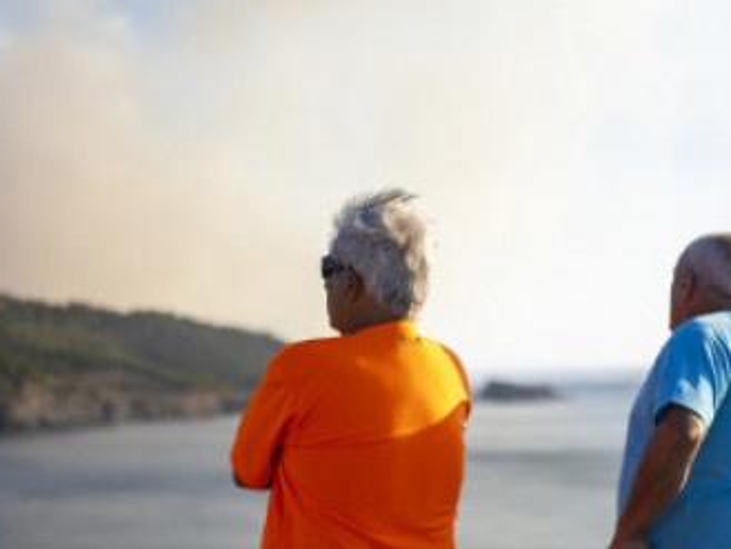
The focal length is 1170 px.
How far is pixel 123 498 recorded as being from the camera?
54.1 m

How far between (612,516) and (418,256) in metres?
36.4

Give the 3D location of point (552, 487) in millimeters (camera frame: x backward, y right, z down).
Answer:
(-47740, 7634, 8741)

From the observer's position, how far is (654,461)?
8.14ft

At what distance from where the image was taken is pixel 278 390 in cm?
240

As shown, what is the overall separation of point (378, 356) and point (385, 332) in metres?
0.06

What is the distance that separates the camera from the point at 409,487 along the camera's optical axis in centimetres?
242

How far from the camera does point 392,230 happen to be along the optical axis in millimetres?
2476

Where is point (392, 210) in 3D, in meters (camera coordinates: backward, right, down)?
(-2.50, 0.06, -0.14)

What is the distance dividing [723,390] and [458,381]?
0.57 metres

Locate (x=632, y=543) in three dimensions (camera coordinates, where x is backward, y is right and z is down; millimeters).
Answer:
(-2576, 588, 594)

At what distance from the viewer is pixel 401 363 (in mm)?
2462

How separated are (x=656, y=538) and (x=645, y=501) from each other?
0.17m

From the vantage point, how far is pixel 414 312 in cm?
254

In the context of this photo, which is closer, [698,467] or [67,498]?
[698,467]

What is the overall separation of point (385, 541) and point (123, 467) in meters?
76.9

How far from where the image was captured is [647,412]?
2.64 meters

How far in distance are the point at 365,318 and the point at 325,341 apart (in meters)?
0.12

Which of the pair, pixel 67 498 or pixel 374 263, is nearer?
pixel 374 263

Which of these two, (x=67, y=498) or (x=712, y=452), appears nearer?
(x=712, y=452)

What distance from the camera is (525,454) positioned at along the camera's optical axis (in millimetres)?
70013
